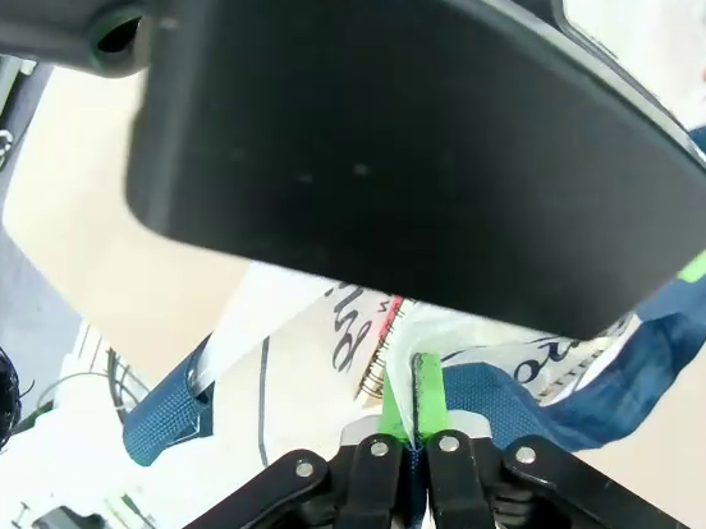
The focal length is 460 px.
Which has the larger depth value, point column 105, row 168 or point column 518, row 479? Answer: The farther one is point column 105, row 168.
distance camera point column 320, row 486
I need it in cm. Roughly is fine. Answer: Around 9 cm.
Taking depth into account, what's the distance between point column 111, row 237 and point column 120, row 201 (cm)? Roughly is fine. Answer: Around 3 cm, point to point.
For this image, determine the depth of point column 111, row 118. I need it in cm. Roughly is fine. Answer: Looks like 37 cm.
